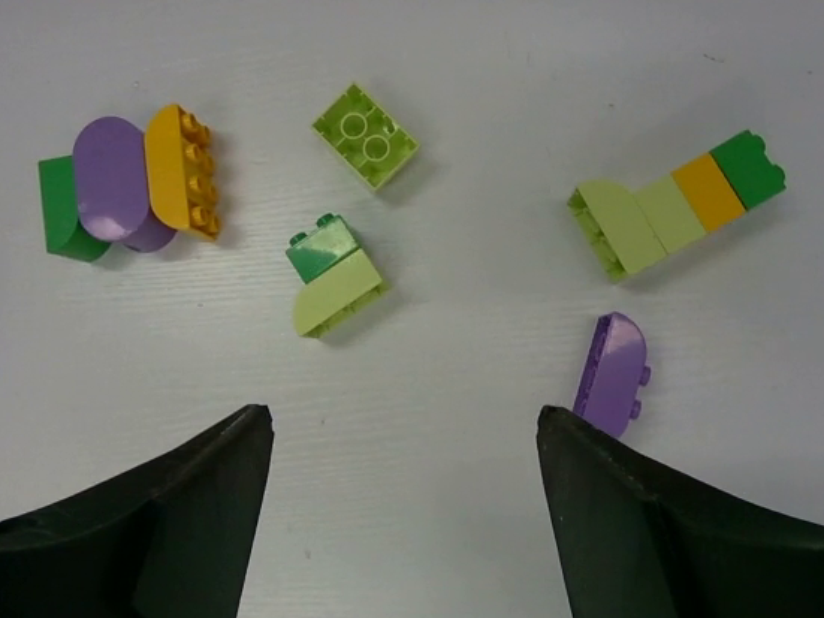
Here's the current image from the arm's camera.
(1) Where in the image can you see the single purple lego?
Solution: (616, 371)
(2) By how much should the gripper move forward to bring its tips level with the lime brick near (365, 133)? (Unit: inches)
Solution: 7.0
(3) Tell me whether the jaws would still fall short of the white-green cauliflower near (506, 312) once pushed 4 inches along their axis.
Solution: no white-green cauliflower visible
